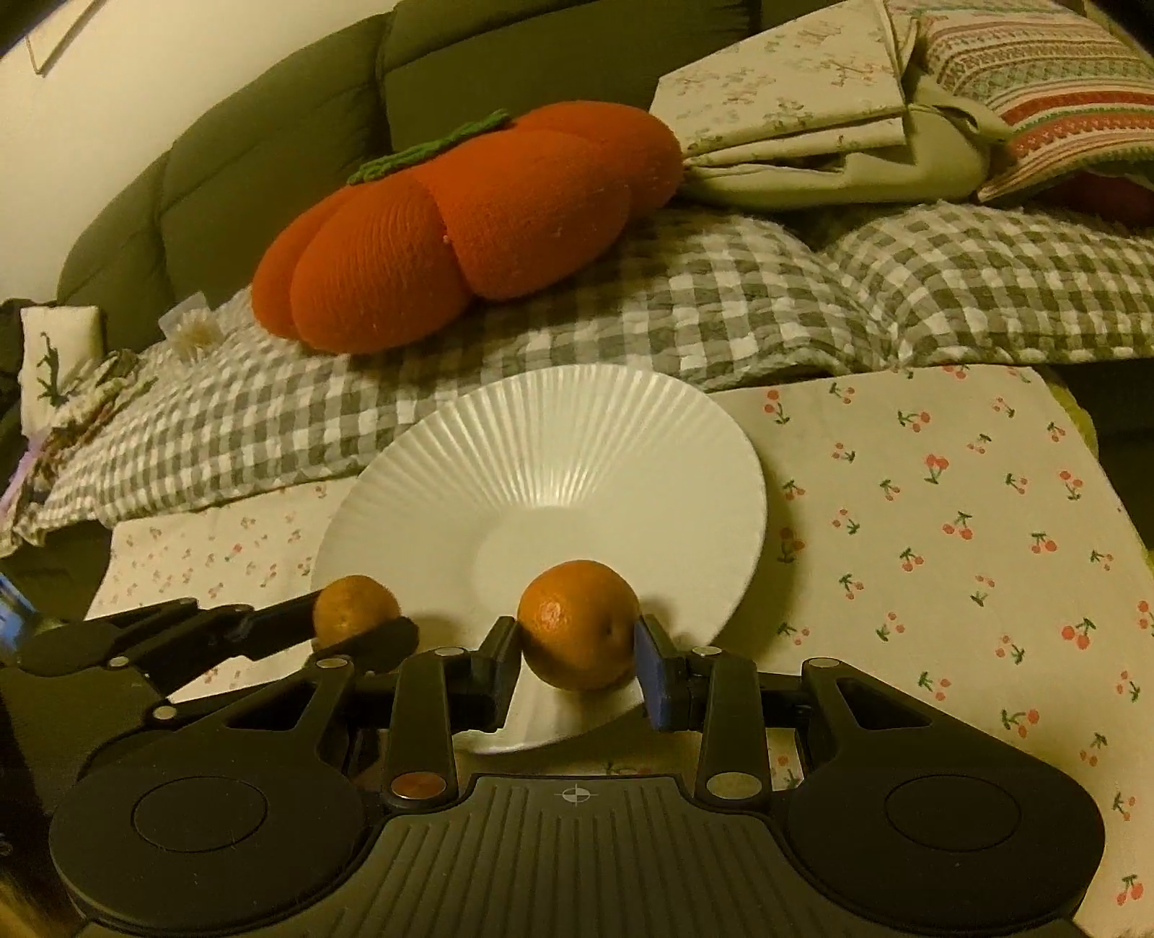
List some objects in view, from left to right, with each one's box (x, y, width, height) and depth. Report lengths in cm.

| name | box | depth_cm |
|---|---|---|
| gray checkered cushion | [0, 209, 893, 346] | 30.6 |
| cherry print tablecloth | [91, 366, 1063, 572] | 19.7 |
| orange pumpkin pillow | [252, 102, 430, 252] | 28.3 |
| white plate | [313, 364, 453, 389] | 25.6 |
| folded floral fabric | [651, 0, 261, 166] | 31.3 |
| folded floral fabric | [681, 66, 329, 146] | 28.2 |

